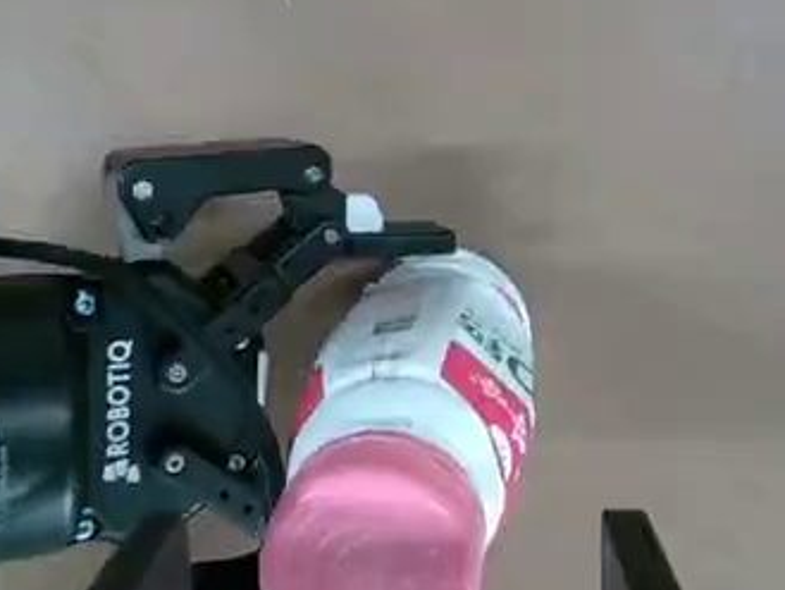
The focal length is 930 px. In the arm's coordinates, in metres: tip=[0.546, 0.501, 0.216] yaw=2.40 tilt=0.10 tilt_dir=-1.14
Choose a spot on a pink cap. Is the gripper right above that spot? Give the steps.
Pink cap: at (371, 564)
Going straight down, the gripper lands at: (404, 529)
Error right in the image ~ -0.007 m
Error up in the image ~ -0.006 m
Image right, in the arm's axes = (cos(yaw), sin(yaw)) = (cos(2.40), sin(2.40)) = (-0.737, 0.675)
Image up, in the arm's axes = (-sin(yaw), cos(yaw)) = (-0.675, -0.737)
Move = error right * image right + error up * image up = -0.007 * (-0.737, 0.675) + (-0.006) * (-0.675, -0.737) = (0.009, 0.000) m
Goal = tip + move = (0.546, 0.501) + (0.009, 0.000) = (0.555, 0.501) m
Distance to move = sqrt(0.009**2 + 0.000**2) = 0.009 m
Lined up (within 0.02 m)? 0.009 < 0.02, so yes
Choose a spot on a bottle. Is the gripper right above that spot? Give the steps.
Bottle: at (413, 428)
Going straight down, the gripper lands at: (404, 529)
Error right in the image ~ -0.002 m
Error up in the image ~ 0.011 m
Image right, in the arm's axes = (cos(yaw), sin(yaw)) = (cos(2.40), sin(2.40)) = (-0.737, 0.675)
Image up, in the arm's axes = (-sin(yaw), cos(yaw)) = (-0.675, -0.737)
Move = error right * image right + error up * image up = -0.002 * (-0.737, 0.675) + 0.011 * (-0.675, -0.737) = (-0.006, -0.009) m
Goal = tip + move = (0.546, 0.501) + (-0.006, -0.009) = (0.540, 0.492) m
Distance to move = sqrt((-0.006)**2 + (-0.009)**2) = 0.011 m
Lined up (within 0.02 m)? 0.011 < 0.02, so yes
